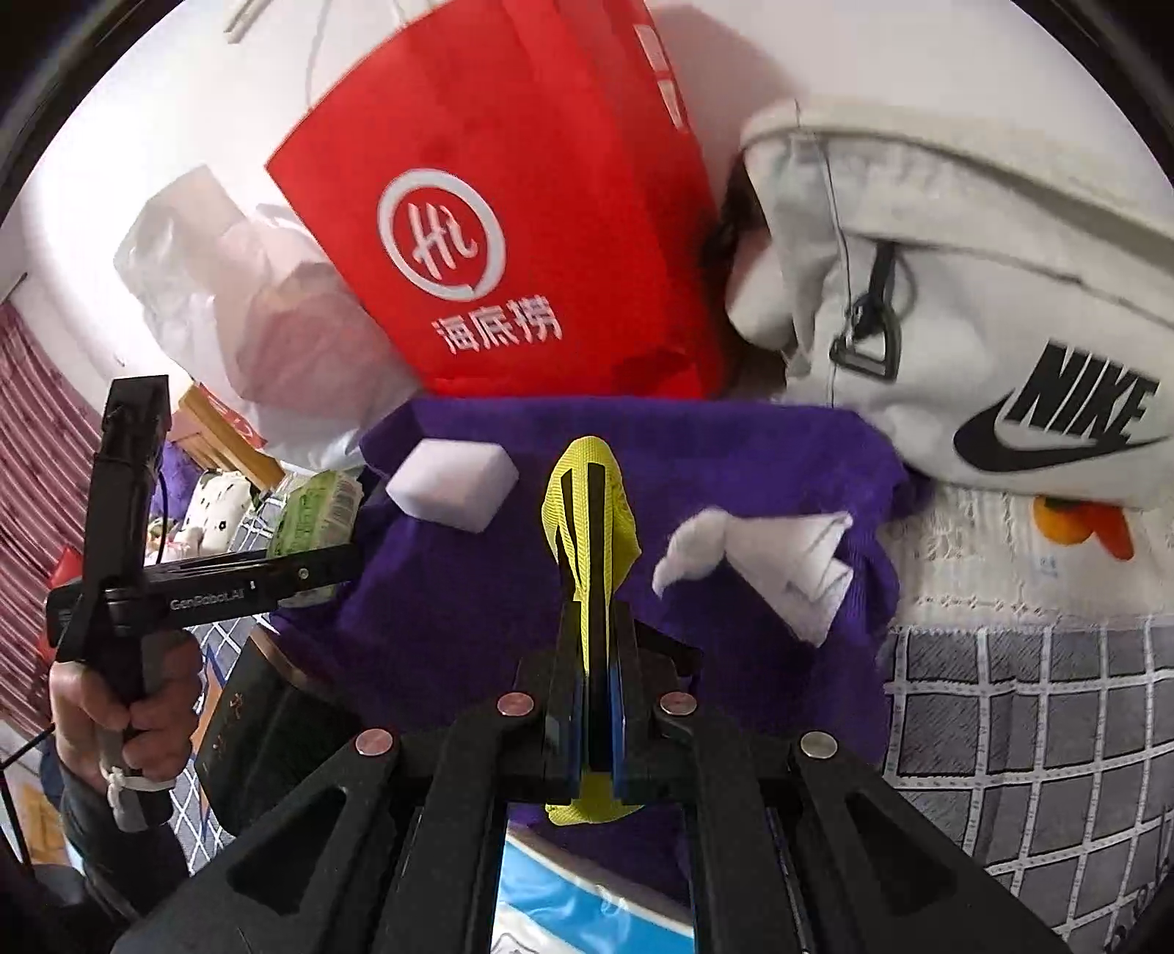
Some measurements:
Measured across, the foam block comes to 0.054 meters.
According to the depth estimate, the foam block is 0.264 meters from the camera.
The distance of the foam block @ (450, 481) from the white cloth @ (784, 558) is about 0.193 meters.
